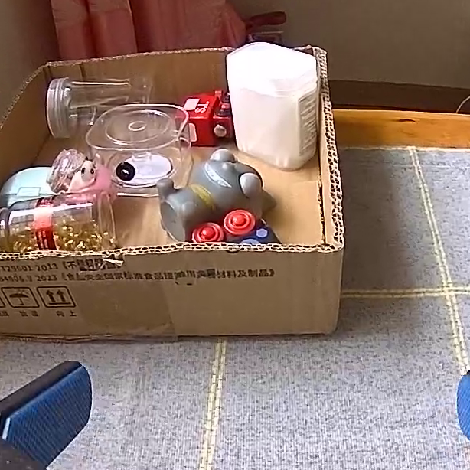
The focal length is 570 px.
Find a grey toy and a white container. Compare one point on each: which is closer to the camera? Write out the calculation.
Grey toy: pixel (220, 185), depth: about 35.9 cm
White container: pixel (272, 81), depth: about 39.7 cm
Depths: 35.9 < 39.7
Closer to the camera: grey toy
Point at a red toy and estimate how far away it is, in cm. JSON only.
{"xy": [208, 112], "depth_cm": 44.5}
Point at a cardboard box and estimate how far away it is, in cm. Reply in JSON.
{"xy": [157, 285], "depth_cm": 30.3}
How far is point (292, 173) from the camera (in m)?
0.432
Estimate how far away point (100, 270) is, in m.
0.295
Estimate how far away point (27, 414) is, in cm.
9.6
